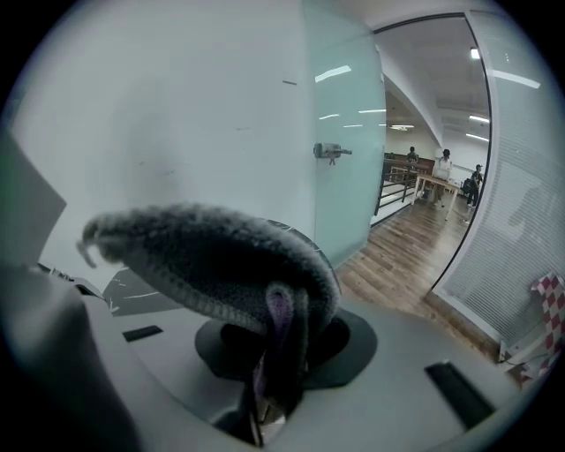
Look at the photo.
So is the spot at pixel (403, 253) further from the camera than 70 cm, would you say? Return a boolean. true
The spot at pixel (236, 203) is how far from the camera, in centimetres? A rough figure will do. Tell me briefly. Around 68 cm.
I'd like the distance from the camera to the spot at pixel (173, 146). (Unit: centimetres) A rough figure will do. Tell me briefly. It's roughly 44 cm from the lens.
